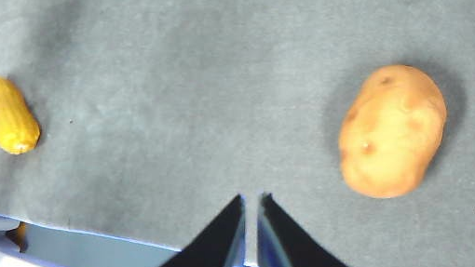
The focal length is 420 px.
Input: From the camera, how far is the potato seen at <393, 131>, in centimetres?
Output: 26.5 cm
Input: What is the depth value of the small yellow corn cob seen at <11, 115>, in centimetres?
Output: 51.1 cm
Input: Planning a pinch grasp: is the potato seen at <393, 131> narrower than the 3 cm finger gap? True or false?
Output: false
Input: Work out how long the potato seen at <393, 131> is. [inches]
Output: 3.6 in
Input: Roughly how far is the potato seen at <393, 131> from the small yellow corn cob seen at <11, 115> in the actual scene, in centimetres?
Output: 45.5 cm
